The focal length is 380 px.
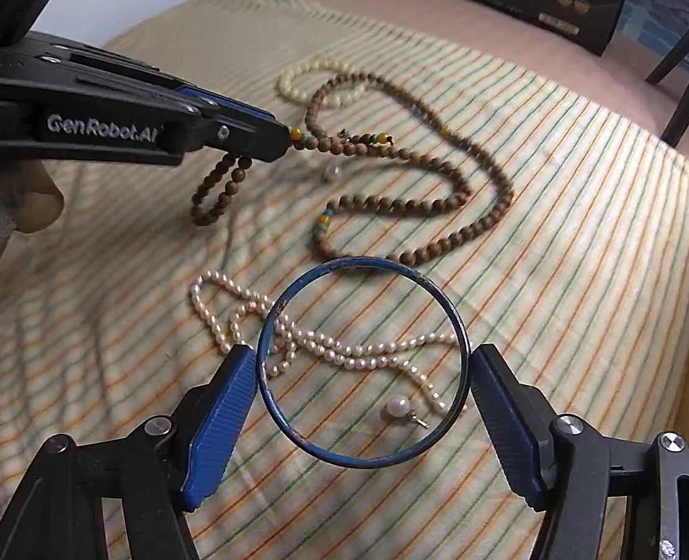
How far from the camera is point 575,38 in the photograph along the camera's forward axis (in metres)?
0.286

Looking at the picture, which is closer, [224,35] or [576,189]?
[576,189]

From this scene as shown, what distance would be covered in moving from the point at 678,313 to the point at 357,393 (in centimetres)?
17.2

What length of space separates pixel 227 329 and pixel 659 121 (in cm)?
37.6

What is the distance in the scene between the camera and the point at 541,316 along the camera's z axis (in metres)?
0.151

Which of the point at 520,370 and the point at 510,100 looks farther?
the point at 510,100

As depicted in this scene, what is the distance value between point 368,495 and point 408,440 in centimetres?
2.6

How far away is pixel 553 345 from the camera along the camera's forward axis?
5.65 inches

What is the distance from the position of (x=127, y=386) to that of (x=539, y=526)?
18.0 centimetres

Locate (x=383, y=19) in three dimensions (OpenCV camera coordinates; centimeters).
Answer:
(3.4, -24.4, 29.4)

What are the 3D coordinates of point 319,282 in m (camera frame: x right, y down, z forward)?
(-0.011, 0.001, 0.165)

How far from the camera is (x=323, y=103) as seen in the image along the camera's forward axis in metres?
0.226

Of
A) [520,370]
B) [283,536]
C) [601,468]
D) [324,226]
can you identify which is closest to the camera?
[601,468]

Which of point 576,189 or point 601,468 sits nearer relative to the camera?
point 601,468

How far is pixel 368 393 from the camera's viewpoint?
14.1 cm

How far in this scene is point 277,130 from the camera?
0.151m

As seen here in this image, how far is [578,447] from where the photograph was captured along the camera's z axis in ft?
0.206

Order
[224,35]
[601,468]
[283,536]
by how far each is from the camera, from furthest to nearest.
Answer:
[224,35], [283,536], [601,468]

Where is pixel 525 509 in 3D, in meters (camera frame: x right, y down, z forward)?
(0.066, 0.089, 0.113)

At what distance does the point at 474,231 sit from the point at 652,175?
0.159 m

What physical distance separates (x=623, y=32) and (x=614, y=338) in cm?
52.8

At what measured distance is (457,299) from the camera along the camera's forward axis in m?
0.157

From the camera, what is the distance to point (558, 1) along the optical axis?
0.265 metres
